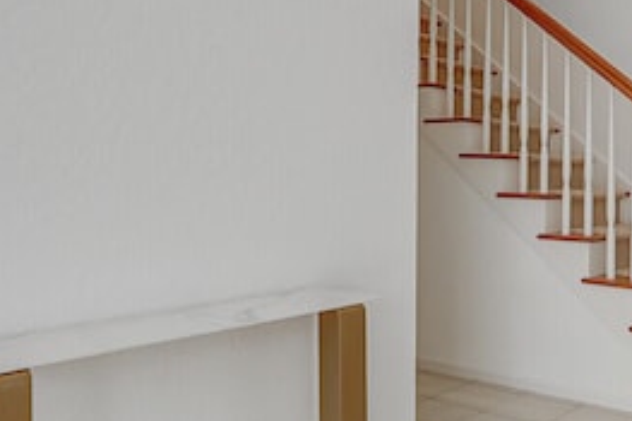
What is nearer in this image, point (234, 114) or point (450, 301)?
point (234, 114)

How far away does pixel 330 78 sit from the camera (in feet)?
8.21

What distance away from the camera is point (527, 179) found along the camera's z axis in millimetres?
3673

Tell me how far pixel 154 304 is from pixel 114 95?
0.56 meters

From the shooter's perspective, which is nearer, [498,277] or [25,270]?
[25,270]

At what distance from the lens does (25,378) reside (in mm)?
1665

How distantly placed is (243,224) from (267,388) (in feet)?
1.69

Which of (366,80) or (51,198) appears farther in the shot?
(366,80)

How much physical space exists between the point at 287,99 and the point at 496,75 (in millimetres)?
2545

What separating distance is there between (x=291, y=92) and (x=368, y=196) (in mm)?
492

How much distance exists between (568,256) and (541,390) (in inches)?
28.0

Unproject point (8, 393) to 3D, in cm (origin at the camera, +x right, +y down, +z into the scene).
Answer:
(-57, 35, 164)

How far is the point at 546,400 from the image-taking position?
357cm

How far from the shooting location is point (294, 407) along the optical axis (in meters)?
2.47

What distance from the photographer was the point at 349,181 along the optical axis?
2593 mm

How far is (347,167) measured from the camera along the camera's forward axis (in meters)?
2.58

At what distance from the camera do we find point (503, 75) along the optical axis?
388 cm

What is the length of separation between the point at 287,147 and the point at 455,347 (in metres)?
2.06

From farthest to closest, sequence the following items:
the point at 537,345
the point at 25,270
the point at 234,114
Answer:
the point at 537,345 > the point at 234,114 > the point at 25,270

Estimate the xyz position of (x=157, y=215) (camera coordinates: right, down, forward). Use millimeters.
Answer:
(-399, 6, 2115)

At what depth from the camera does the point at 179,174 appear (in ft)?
7.04

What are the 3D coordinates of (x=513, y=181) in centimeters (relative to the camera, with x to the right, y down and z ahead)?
(101, -15, 370)

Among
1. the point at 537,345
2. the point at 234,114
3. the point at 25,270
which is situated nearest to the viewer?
the point at 25,270
